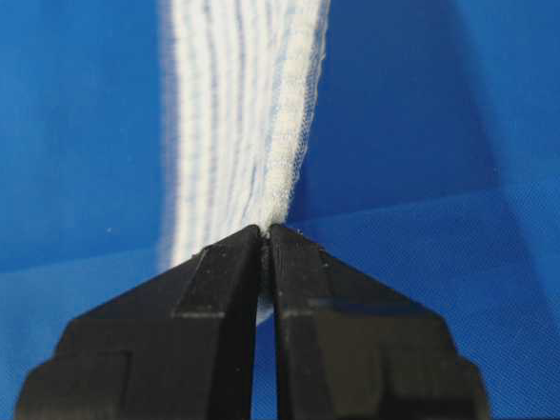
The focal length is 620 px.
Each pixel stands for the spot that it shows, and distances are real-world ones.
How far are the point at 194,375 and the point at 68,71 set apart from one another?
0.331 metres

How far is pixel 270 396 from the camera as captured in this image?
0.267 m

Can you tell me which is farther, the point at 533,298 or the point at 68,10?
the point at 68,10

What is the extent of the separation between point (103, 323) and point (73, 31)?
0.337 m

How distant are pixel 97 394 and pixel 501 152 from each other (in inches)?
11.04

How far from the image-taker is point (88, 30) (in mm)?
376

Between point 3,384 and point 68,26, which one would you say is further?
point 68,26

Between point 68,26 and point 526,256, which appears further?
point 68,26

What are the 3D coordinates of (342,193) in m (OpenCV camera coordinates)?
(0.031, -0.008, 0.309)

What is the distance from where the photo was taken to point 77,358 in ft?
0.237

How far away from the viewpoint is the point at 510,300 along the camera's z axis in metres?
0.278

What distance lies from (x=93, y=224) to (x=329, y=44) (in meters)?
0.162

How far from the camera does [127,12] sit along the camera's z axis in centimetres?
37.8

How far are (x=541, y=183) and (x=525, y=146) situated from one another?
0.070 ft

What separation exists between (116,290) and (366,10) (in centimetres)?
20.8

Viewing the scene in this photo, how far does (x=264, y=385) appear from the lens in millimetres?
269

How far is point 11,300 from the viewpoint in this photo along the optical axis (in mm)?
303

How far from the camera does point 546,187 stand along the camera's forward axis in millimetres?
300

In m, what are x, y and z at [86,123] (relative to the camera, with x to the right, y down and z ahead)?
(-0.108, -0.049, 0.345)

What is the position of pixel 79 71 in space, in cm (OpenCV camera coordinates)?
(-11.8, -8.1, 36.2)

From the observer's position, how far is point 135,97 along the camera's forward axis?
1.145 ft
